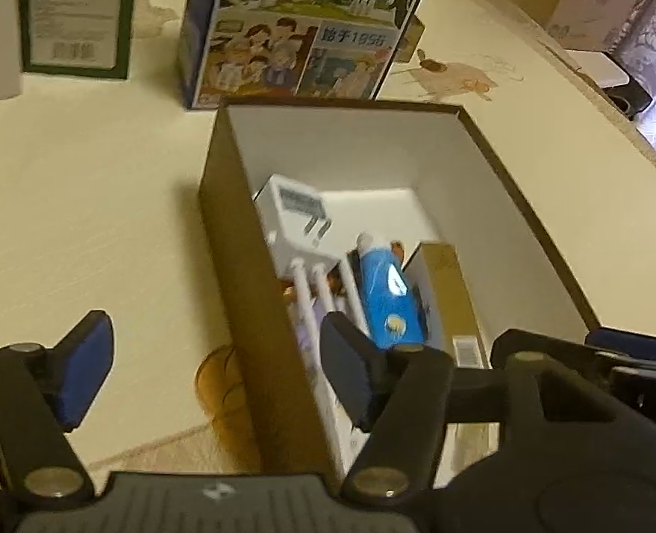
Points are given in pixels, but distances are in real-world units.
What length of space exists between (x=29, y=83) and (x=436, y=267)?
0.46m

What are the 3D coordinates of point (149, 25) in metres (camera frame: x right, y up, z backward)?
(-0.222, 0.306, -0.635)

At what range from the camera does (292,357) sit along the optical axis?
31.1 cm

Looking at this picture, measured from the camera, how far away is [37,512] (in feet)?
0.18

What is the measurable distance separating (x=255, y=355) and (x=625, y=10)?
1415mm

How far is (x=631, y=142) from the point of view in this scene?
91.7cm

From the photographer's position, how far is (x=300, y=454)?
1.021 ft

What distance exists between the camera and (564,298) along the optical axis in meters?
0.43

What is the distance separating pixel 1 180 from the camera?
43.2cm

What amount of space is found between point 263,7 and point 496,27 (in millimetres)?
689

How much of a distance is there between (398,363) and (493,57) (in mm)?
933

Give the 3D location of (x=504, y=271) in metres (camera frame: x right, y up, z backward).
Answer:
(0.162, -0.008, -0.492)

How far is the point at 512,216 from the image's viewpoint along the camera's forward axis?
476mm

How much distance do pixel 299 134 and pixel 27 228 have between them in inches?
9.78

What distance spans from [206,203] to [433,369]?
0.40 metres

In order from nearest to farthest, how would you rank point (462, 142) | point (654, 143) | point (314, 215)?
point (314, 215), point (462, 142), point (654, 143)

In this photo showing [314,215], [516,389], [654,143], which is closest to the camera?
[516,389]

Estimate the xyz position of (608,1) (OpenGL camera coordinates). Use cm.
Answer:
(73.9, 61.5, -115.6)

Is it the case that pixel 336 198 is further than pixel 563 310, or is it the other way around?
pixel 336 198

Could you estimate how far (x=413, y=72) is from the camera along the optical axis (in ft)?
2.54

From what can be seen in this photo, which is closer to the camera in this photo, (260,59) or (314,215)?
(314,215)

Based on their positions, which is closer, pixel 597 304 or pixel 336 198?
pixel 336 198

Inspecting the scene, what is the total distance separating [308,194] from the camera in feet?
1.56
